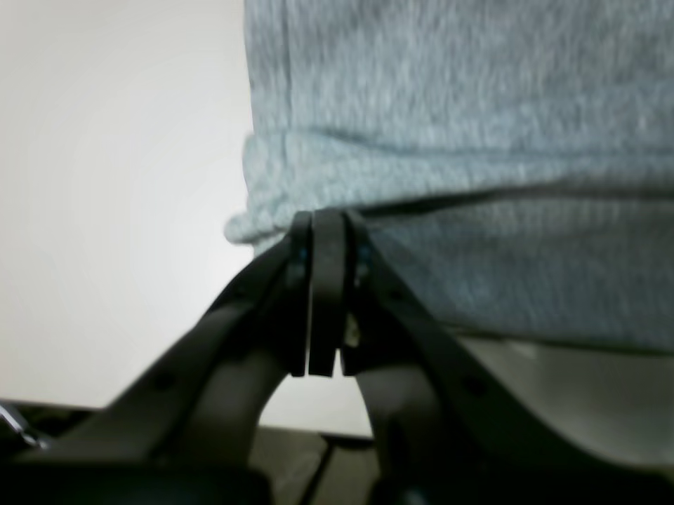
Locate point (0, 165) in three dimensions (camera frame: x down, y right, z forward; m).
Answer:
(-0.056, -0.214, 0.236)

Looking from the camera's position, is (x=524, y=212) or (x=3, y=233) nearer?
(x=524, y=212)

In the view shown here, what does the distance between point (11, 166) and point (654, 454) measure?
1.199 ft

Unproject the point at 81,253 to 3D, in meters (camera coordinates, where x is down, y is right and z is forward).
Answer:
(0.001, -0.150, 0.219)

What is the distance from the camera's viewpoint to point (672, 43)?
0.449 ft

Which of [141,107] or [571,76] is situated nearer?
[571,76]

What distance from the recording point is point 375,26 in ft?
0.543

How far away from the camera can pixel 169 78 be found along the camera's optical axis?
0.657 feet

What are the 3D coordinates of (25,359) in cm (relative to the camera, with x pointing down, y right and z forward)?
(6.8, -19.8, 23.5)

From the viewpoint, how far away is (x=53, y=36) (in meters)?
0.222

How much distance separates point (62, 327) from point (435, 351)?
0.243 metres

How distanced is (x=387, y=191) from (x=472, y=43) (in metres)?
0.067

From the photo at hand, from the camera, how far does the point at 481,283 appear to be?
14.6 centimetres

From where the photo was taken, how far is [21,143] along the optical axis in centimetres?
23.1

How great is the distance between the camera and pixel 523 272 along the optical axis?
0.143m

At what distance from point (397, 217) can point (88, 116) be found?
0.623ft

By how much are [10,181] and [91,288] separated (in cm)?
9.2

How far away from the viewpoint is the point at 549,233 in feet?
0.460

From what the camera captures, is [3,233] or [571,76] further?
[3,233]

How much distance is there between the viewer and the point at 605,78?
139mm

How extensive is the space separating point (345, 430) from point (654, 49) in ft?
0.645
